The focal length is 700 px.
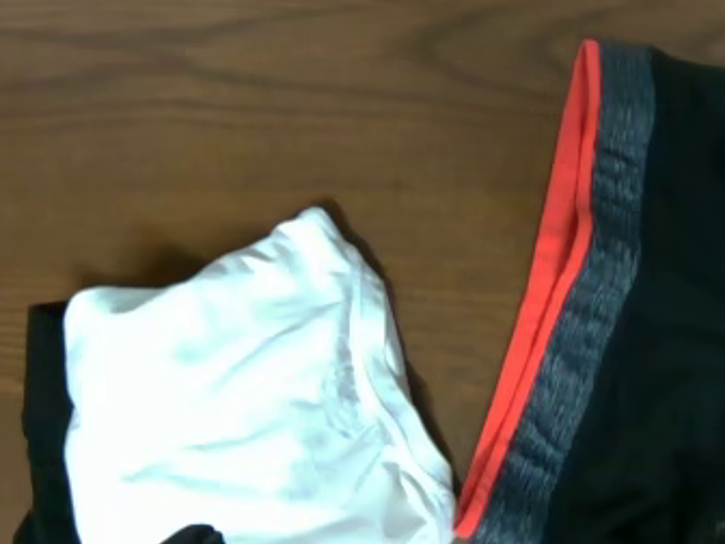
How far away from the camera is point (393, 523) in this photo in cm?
39.7

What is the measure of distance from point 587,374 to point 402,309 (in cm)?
13.0

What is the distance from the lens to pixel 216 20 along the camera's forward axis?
22.16 inches

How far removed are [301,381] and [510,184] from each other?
19.6 cm

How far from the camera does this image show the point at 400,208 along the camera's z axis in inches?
19.40

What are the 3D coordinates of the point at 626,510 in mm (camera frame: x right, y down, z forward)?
(162, 146, 404)

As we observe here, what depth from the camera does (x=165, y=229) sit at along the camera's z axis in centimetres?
52.5

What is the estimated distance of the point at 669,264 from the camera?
435 millimetres

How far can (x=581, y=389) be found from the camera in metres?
0.43

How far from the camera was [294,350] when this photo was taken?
42.3 cm

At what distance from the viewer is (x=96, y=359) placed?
1.339 feet

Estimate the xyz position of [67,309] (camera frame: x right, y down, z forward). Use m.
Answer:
(-0.167, 0.023, 0.430)

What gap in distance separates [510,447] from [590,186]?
177 millimetres

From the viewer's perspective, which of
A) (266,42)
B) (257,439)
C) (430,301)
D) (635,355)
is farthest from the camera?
(266,42)

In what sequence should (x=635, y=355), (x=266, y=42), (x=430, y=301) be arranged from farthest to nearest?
(x=266, y=42) → (x=430, y=301) → (x=635, y=355)

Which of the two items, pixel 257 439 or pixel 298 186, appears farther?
pixel 298 186

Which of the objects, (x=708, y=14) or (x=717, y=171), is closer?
(x=717, y=171)

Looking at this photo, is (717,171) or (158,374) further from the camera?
(717,171)

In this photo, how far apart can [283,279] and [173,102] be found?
0.621 ft

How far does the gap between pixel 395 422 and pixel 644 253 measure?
0.19 meters

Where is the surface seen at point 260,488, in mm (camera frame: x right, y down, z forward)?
(-55, 118, 388)

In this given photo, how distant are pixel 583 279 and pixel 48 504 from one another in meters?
0.34

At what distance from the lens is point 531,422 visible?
16.86 inches
